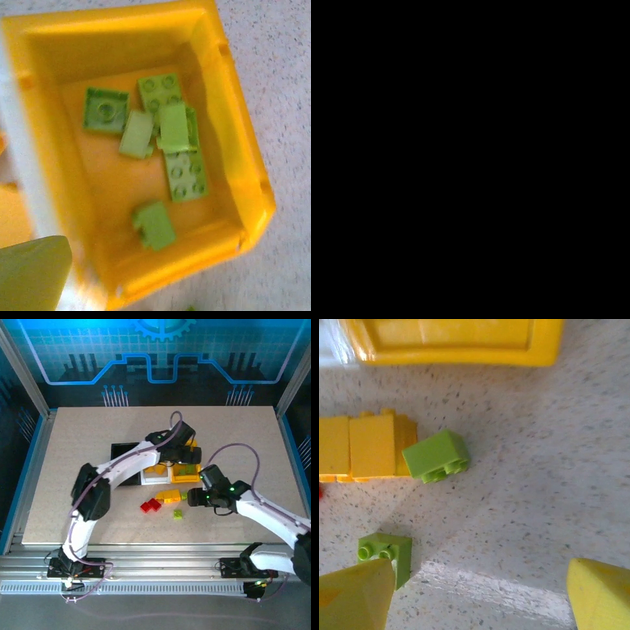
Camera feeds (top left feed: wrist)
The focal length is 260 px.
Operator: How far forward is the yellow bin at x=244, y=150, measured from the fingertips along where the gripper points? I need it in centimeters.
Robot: Close to 7.7 centimeters.
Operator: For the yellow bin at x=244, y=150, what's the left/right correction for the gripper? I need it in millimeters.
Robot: From here, 30 millimeters to the right.
